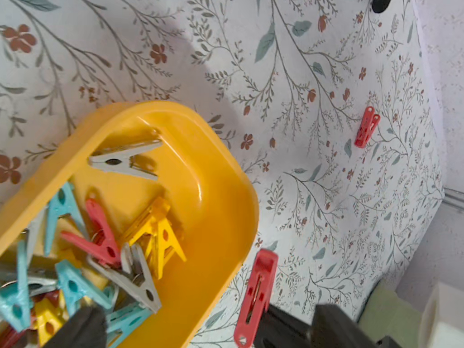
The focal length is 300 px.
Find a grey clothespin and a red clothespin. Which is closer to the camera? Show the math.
Grey clothespin: pixel (112, 160), depth ≈ 22.2 cm
Red clothespin: pixel (371, 118), depth ≈ 43.9 cm
Comparison: 22.2 < 43.9
Answer: grey clothespin
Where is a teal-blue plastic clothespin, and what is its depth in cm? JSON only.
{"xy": [64, 205], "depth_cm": 20.6}
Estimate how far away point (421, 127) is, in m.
0.591
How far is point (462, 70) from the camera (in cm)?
53.2
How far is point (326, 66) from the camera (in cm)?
36.3
